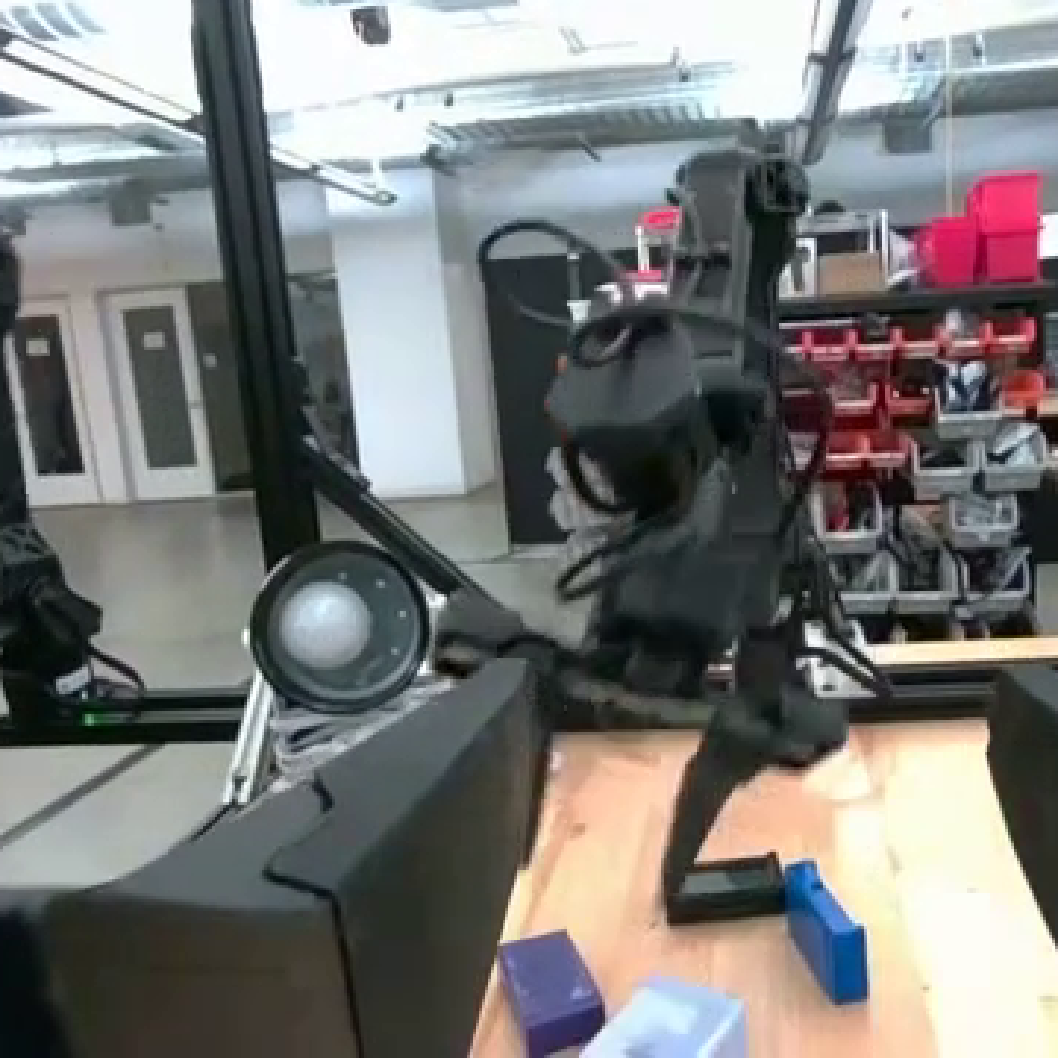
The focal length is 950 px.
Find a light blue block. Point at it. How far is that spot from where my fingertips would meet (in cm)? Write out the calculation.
Where the fingertips would meet: pixel (756, 693), depth ≈ 10.9 cm
Light blue block: pixel (703, 1012), depth ≈ 36.8 cm
Ahead = object depth - fingertip depth = 36.8 - 10.9 = 25.9 cm
Right of the fingertips ≈ 0.5 cm
Down from the fingertips ≈ 16.9 cm
Total distance = √(ahead² + right² + down²) = √(25.9² + 0.5² + 16.9²) = 30.9 cm
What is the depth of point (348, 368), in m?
5.389
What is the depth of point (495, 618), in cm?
39.4
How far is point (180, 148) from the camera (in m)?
4.866
